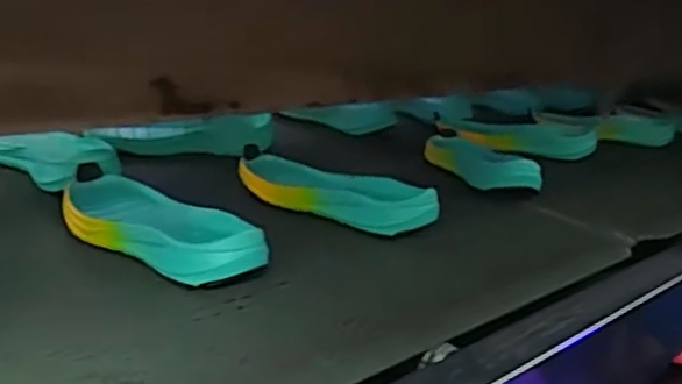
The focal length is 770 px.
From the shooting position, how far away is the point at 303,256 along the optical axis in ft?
2.139

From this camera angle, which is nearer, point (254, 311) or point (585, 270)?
point (254, 311)

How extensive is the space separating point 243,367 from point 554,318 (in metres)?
0.229

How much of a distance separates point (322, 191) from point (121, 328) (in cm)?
29.4

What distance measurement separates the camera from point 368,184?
2.449 ft

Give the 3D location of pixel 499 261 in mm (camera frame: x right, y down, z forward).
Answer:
(137, 60, 668)

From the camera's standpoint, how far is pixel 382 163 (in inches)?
37.50

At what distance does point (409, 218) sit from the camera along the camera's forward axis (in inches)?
27.81

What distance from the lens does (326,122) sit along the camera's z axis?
112.8 cm

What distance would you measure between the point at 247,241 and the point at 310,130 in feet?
1.768

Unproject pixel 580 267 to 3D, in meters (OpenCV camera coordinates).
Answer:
(0.205, 0.064, 0.661)

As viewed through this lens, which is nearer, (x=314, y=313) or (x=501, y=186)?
(x=314, y=313)

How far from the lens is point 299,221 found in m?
0.737

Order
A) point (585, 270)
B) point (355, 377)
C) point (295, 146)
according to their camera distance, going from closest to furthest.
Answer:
point (355, 377) < point (585, 270) < point (295, 146)

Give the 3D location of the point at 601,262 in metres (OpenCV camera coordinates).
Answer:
(0.231, 0.063, 0.687)

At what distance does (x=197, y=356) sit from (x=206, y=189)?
33.6 cm

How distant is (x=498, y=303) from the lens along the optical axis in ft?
1.934

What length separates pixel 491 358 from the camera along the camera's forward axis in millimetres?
505

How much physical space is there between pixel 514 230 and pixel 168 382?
1.322ft

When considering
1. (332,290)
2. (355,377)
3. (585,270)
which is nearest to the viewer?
(355,377)

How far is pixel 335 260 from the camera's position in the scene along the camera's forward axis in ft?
2.143

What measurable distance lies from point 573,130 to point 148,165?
24.04 inches

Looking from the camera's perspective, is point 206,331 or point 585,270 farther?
point 585,270
